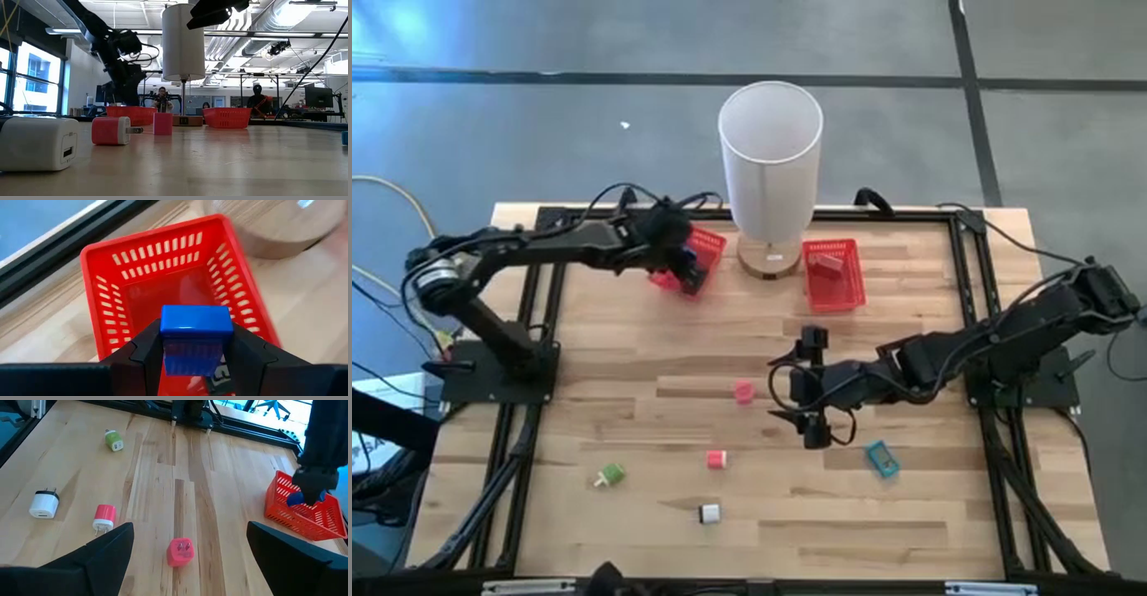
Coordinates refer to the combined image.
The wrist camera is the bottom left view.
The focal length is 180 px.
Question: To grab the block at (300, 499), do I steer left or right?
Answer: right

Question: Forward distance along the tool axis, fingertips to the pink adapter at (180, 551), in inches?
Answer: 4.8

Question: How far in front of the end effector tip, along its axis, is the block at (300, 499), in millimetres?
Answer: 247

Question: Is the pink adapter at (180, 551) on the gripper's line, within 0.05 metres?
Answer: No.

